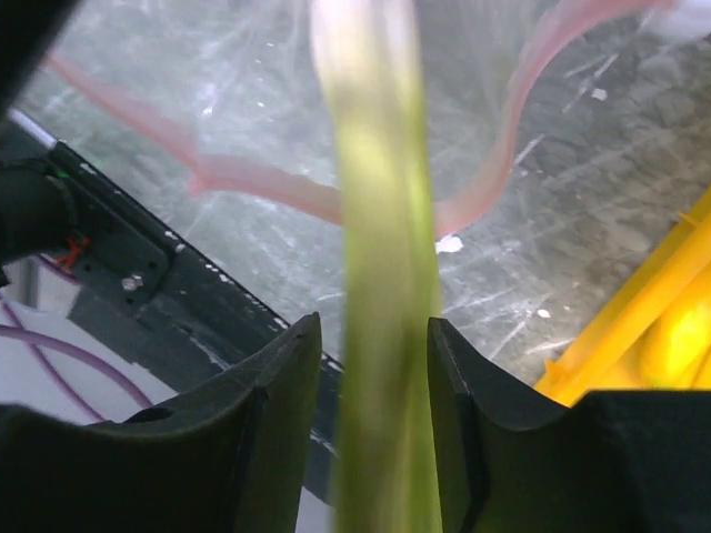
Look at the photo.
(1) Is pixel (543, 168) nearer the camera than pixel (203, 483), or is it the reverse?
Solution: Pixel (203, 483).
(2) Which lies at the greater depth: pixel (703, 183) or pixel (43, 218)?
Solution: Pixel (43, 218).
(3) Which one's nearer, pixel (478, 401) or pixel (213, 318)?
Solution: Pixel (478, 401).
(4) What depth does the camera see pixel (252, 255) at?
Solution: 0.358m.
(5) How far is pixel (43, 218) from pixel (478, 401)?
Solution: 0.355m.
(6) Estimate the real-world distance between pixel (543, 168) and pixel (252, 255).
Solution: 0.209m.
